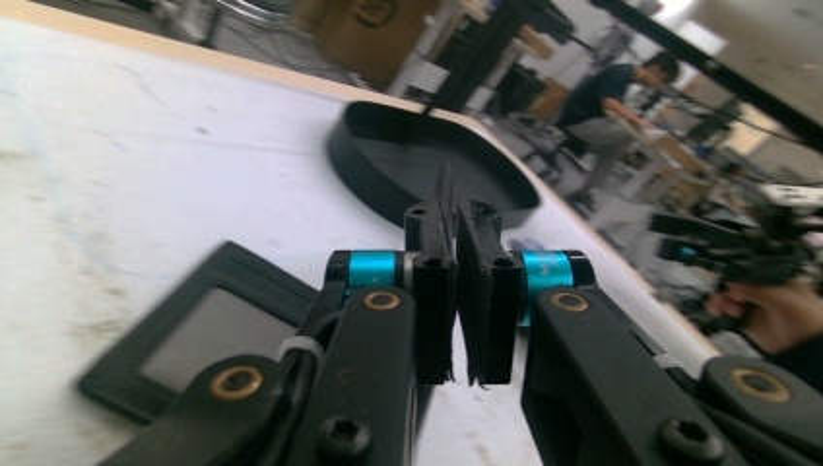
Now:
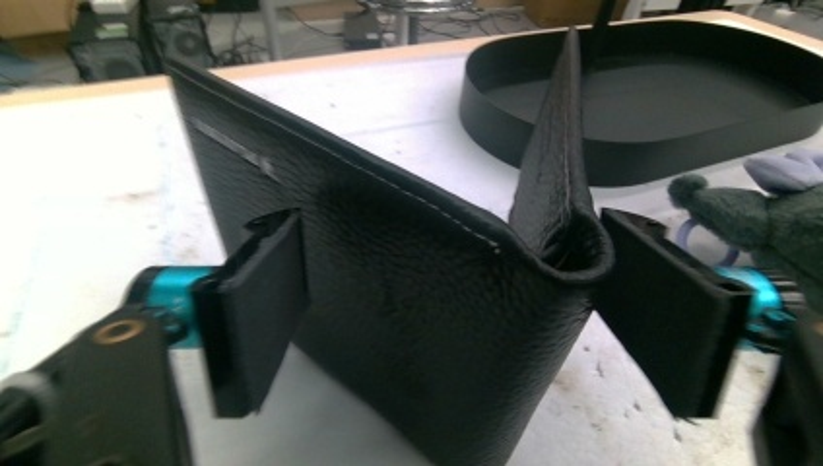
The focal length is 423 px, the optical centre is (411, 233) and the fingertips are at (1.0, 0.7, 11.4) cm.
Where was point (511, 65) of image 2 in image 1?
[366, 123]
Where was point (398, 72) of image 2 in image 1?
[268, 94]
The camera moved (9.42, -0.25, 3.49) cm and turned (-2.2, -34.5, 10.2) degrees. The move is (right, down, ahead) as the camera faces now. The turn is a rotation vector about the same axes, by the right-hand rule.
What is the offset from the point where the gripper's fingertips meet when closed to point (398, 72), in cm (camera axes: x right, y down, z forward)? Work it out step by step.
Match in image 1: (268, 94)
Lens distortion: small
Without the rotation = (268, 94) rotated by (2.2, 34.5, -10.2) degrees = (505, 84)
Parallax in x = 505 - 398 = 107 px
Pixels from centre = 505 - 411 = 94 px
Depth = (focal length * move right - pixels from centre * move ahead) / parallax = (423 * 9.42 - 94 * 3.49) / 107 = (3984.66 - 328.06) / 107 = 3656.6 / 107 = 34.2 cm
Right of the camera = (x - centre x) * depth / focal length = (398 - 411) * 34.2 / 423 = -1.1 cm
Down from the camera = (y - centre y) * depth / focal length = (72 - 233) * 34.2 / 423 = -13.0 cm
From the fingertips = (right, down, depth) - fingertips = (-1.1, -13.0, 34.2) - (1.0, 0.7, 11.4) = (-2.1, -13.7, 22.8) cm
Would closing now pinch that exact spot? no
